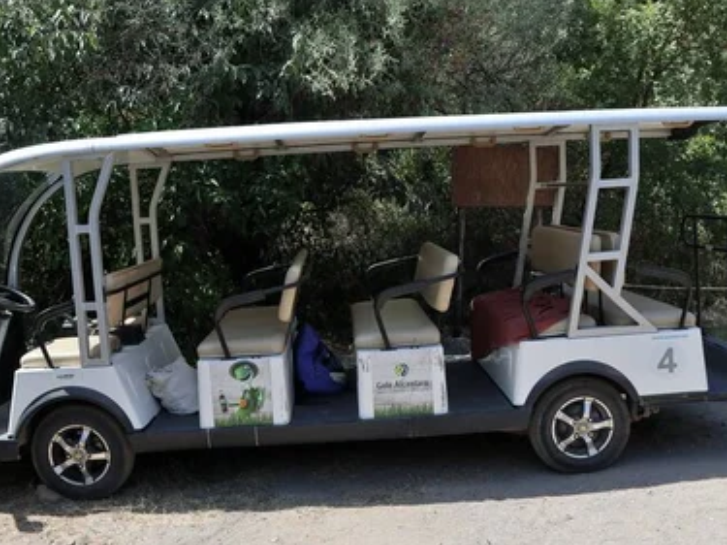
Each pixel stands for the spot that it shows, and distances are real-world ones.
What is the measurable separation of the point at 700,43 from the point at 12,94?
6.17m

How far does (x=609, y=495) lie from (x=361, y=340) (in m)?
1.59

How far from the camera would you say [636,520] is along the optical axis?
422 centimetres

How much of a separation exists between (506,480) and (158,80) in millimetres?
3905

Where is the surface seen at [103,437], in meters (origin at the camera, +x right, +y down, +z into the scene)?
(-1.44, 0.91, 4.67)

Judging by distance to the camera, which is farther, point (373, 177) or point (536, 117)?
point (373, 177)

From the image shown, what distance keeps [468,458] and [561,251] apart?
57.3 inches

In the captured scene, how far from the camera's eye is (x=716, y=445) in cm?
536

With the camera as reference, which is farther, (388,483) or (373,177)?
(373,177)

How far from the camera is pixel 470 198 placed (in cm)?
651

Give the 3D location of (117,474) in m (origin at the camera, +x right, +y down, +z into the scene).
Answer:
(-1.38, 1.13, 4.71)

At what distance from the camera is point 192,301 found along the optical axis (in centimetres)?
709

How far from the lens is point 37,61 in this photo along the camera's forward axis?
625cm

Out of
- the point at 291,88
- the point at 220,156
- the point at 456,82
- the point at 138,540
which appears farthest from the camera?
the point at 456,82

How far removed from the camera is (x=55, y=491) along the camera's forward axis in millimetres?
4785

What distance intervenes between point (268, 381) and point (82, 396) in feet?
3.32

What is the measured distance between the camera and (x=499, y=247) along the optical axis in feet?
30.5

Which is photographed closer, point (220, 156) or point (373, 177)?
point (220, 156)

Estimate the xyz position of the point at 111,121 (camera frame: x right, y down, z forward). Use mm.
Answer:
(-1947, -1167, 6549)

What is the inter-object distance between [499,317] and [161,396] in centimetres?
216

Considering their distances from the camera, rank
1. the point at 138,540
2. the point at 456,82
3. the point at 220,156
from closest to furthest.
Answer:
the point at 138,540
the point at 220,156
the point at 456,82

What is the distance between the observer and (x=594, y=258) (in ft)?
15.8

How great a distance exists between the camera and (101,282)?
4652mm
